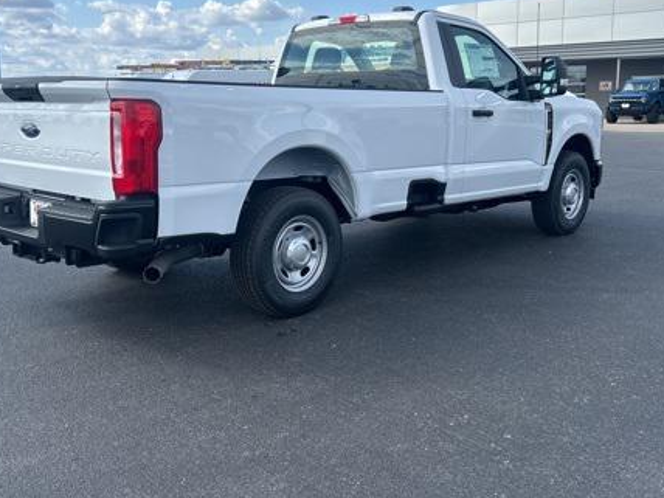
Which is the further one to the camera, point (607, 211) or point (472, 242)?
point (607, 211)

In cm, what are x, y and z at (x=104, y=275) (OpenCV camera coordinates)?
(-190, 22, 596)

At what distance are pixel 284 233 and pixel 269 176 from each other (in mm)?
389

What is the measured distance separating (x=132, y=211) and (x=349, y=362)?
4.82ft

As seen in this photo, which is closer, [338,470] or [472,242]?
[338,470]

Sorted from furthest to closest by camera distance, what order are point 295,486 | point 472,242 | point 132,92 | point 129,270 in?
point 472,242 > point 129,270 > point 132,92 > point 295,486

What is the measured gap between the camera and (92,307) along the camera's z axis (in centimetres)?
510

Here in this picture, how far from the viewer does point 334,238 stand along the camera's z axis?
4.91 m

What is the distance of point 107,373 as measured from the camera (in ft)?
13.0

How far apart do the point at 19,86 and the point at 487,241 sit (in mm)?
4708

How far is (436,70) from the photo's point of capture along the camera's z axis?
5609 mm

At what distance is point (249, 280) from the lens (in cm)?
447

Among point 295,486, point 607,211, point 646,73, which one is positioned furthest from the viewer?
point 646,73

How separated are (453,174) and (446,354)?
200 cm

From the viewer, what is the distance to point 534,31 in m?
38.8

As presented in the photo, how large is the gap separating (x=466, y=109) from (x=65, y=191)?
322 cm

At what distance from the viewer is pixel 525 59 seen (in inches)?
1502

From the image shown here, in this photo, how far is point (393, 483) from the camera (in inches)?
116

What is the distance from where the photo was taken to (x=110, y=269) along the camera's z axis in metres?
6.09

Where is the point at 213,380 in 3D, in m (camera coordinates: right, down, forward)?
(-0.64, 0.70, 3.88)

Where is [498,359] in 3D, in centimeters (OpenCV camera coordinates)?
(95, 62, 419)

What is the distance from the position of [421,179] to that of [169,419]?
2840 millimetres

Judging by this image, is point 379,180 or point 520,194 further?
point 520,194
